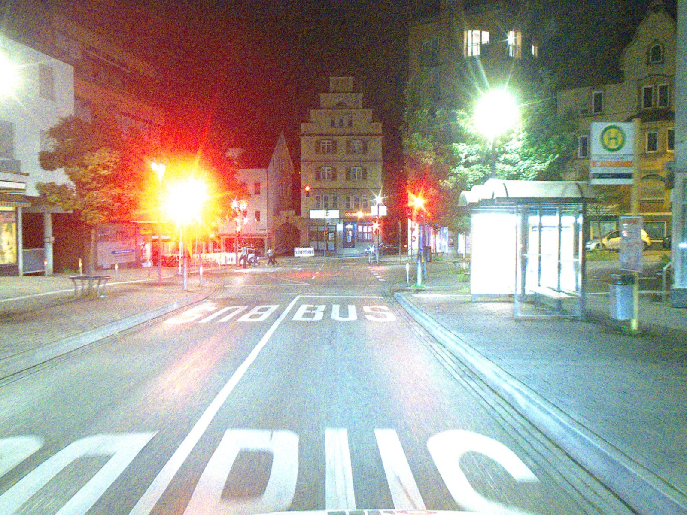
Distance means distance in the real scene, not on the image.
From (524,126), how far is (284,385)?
46.2ft

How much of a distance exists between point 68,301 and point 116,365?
1054 cm

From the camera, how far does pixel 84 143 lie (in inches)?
795

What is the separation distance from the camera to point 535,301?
58.5ft

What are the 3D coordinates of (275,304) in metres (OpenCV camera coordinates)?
(-1.80, 1.19, 18.50)

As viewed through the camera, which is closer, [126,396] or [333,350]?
[126,396]

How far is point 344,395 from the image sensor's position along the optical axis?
7.24 meters

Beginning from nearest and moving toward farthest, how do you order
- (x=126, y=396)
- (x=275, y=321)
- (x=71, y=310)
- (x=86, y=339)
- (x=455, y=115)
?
(x=126, y=396)
(x=86, y=339)
(x=275, y=321)
(x=71, y=310)
(x=455, y=115)

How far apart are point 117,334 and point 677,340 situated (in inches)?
382

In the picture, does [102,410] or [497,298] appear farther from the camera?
[497,298]

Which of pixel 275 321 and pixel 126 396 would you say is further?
pixel 275 321

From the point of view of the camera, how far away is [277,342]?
1128cm

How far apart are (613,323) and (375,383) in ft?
21.8

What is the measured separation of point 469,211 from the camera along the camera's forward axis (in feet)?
59.6

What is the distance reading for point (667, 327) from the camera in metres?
12.2

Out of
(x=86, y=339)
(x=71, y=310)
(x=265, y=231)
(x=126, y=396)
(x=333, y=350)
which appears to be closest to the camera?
(x=126, y=396)

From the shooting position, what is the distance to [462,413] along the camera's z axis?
6.55 meters

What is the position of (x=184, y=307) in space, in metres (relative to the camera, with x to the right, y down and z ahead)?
(-4.30, 1.29, 18.77)

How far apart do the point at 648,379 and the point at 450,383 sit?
2.11 m

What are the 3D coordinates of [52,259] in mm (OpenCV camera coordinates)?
(-14801, 76, 35315)

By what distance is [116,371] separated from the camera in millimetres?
8960

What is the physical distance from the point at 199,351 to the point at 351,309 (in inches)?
287

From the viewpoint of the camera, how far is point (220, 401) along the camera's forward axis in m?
6.85
